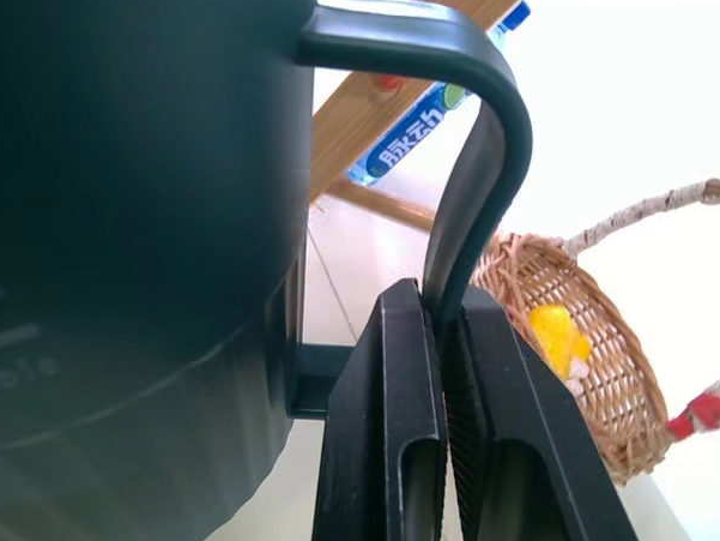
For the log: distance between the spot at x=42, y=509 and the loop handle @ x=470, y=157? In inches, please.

3.5 inches.

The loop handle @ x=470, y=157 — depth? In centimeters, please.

6.9 centimeters.

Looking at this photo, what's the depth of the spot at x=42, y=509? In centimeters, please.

7.9 centimeters.

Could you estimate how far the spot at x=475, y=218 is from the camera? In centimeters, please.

6.7 centimeters.

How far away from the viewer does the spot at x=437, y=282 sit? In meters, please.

0.077 meters.

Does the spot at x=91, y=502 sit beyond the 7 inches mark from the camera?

No.

